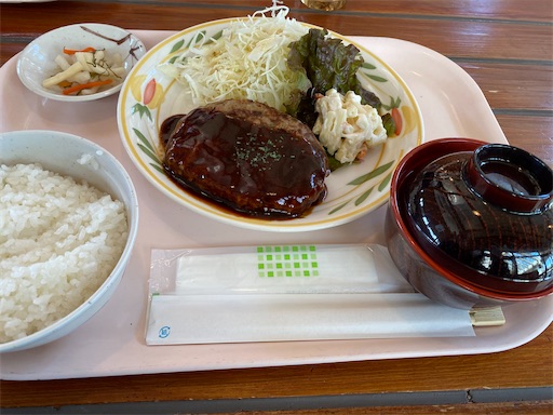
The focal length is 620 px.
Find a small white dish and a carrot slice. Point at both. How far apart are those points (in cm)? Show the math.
Small white dish: at (77, 40), depth ~ 52.7 cm
Carrot slice: at (85, 86), depth ~ 50.2 cm
Difference in the image plane ~ 4.7 cm
Depth difference = 52.7 - 50.2 = 2.5 cm
Distance = sqrt(difference in the image plane**2 + depth difference**2) = sqrt(4.7**2 + 2.5**2) = 5.3 cm
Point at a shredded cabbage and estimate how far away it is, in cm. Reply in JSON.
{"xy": [244, 62], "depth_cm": 52.4}
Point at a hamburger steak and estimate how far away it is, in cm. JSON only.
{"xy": [247, 158], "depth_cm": 44.3}
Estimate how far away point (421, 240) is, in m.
0.374
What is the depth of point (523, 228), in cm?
35.8
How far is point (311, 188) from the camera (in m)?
0.438
